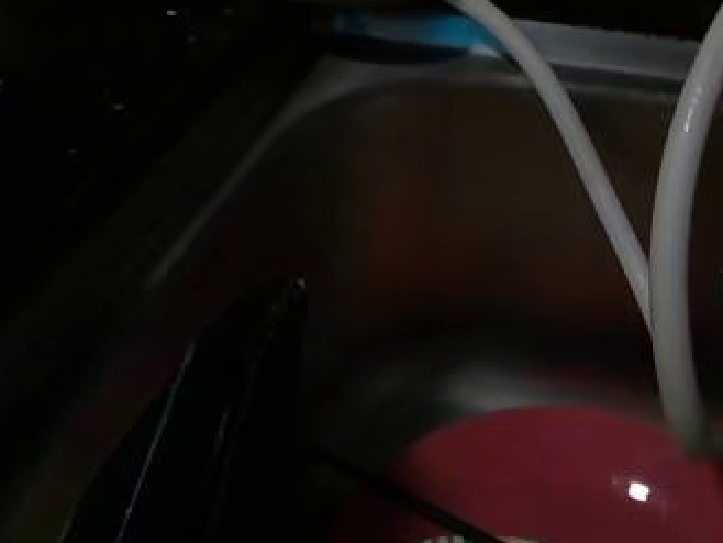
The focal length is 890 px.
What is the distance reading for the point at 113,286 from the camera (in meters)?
0.262

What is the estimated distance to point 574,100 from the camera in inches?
14.76

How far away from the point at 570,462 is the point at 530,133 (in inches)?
6.18

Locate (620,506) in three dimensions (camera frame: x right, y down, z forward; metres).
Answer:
(0.117, 0.105, 0.403)

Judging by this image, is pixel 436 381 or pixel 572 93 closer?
pixel 572 93

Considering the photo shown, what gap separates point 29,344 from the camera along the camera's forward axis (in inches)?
9.11

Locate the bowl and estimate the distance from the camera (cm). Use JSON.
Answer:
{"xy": [557, 471], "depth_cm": 41.8}

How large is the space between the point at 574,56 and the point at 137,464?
0.331 metres

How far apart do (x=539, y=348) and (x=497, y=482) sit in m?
0.069

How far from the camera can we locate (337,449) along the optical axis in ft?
1.412

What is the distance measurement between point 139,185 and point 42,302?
0.053 meters

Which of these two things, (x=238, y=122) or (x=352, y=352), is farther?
(x=352, y=352)

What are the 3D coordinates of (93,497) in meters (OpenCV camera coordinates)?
(-0.022, 0.019, 0.079)

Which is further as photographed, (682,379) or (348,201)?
(348,201)

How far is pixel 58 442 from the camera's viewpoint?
0.234 metres

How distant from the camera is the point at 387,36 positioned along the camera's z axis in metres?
0.389

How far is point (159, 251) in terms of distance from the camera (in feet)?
0.926

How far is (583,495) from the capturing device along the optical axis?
1.340 feet
